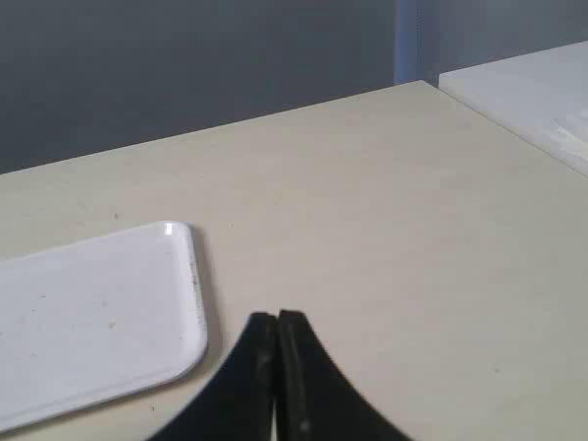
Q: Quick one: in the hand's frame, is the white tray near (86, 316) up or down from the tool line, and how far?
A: You'd move 0.138 metres down.
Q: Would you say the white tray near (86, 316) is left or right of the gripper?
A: Left, that's it.
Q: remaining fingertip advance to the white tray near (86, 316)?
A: 0.237 metres forward.
